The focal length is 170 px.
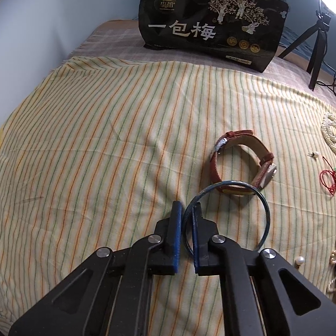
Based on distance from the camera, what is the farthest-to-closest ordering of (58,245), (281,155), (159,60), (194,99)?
(159,60), (194,99), (281,155), (58,245)

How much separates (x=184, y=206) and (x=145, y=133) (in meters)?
0.076

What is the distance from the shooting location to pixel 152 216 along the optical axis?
0.408 feet

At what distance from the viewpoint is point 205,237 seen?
82 millimetres

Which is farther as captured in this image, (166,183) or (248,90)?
(248,90)

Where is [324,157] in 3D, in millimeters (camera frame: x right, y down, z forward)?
(210, -13, 148)

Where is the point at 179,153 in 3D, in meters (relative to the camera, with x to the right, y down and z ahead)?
(0.011, -0.013, 0.147)

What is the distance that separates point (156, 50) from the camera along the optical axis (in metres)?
0.238

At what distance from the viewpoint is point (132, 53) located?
0.233 metres

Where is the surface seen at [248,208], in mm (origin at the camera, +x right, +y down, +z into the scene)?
(68, 35, 127)

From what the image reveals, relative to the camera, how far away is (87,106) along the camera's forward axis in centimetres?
16.9

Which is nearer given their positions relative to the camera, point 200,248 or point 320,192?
point 200,248

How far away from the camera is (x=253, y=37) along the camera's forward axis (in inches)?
6.92

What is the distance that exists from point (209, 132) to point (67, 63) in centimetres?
26.7

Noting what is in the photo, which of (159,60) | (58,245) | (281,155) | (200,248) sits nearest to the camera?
(200,248)

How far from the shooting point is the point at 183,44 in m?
0.222

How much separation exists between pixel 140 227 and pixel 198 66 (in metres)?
0.217

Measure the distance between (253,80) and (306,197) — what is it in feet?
0.608

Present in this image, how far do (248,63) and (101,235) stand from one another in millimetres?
321

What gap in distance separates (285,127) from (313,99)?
5.44 inches

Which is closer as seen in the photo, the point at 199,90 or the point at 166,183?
the point at 166,183

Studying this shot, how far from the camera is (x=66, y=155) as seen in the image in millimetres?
143

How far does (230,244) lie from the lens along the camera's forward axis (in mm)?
72
